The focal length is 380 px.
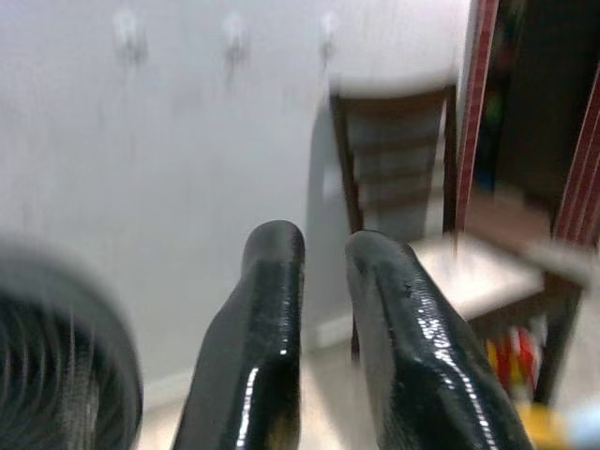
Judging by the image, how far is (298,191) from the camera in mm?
970

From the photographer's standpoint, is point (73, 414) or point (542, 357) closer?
point (73, 414)

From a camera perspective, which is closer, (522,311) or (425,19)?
(522,311)

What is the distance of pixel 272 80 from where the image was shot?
0.864 meters

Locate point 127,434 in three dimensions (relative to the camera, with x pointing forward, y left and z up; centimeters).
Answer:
(31.4, 14.6, -17.6)

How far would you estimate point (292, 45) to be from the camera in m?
0.862

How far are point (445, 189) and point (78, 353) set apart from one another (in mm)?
1034

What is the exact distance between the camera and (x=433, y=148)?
1.103m

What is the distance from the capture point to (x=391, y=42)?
0.954 meters

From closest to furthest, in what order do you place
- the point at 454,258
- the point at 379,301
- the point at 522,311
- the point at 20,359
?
the point at 379,301, the point at 20,359, the point at 522,311, the point at 454,258

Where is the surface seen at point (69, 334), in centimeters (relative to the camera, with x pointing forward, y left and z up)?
(27.7, 17.1, -8.2)

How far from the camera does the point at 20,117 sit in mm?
707

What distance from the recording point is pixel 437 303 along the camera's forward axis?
2.54 inches

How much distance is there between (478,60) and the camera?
3.479 feet

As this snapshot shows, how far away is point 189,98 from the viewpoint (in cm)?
81.1

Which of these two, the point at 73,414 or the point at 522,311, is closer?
the point at 73,414

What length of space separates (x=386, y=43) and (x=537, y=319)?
727mm

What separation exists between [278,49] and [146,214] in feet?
1.556

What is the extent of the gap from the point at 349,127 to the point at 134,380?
791 mm

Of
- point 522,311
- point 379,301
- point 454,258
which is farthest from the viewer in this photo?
point 454,258

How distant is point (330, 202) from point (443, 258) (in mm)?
325

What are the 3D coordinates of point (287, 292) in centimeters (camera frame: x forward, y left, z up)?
(6.6, 0.3, -1.2)

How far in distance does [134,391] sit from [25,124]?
2.115ft
